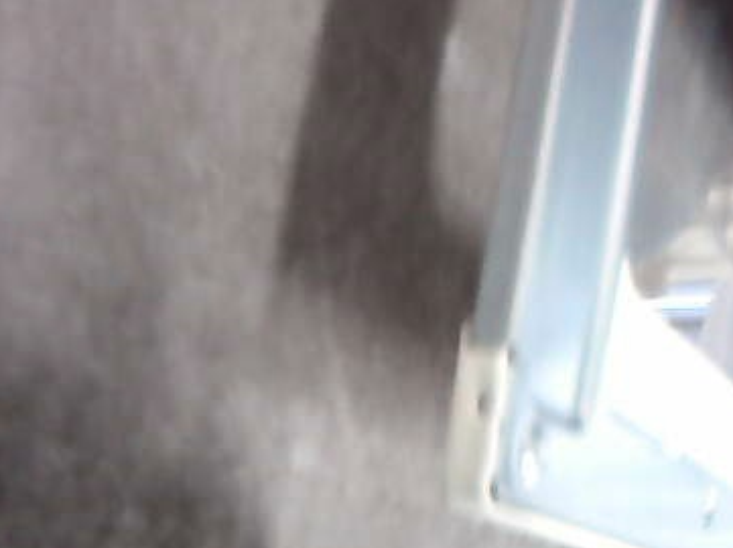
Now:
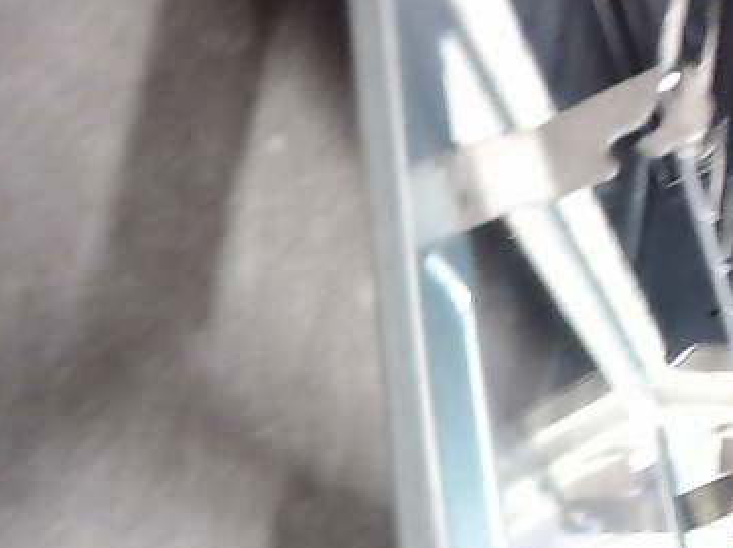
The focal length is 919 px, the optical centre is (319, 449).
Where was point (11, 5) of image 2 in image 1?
out of view
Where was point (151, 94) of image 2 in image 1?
out of view
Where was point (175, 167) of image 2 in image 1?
out of view
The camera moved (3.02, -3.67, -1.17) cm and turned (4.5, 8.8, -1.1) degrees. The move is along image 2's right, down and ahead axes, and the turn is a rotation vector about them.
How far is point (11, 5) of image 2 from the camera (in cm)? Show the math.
Same point in image 1: out of view, so can't triangulate
Estimated depth: about 15.4 cm
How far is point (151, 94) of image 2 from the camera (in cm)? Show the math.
Same point in image 1: out of view, so can't triangulate
Estimated depth: about 18.3 cm
